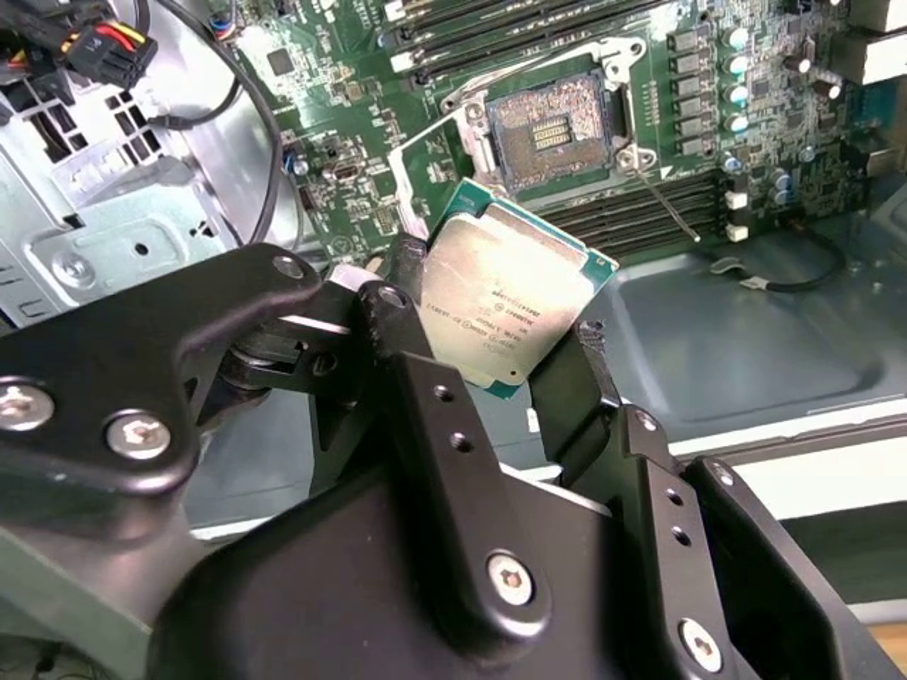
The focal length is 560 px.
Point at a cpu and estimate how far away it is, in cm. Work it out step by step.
Pixel: (523, 276)
Opposite edges: (427, 255), (565, 334)
Apparent span = sqrt((565 - 427)^2 + (334 - 255)^2) = 159 px
True span: about 4.2 cm
Depth = focal length * true span / apparent span = 560 * 4.2 / 159 = 14.8 cm
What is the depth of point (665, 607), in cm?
7.1
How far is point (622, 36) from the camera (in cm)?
26.4
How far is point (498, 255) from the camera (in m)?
0.138
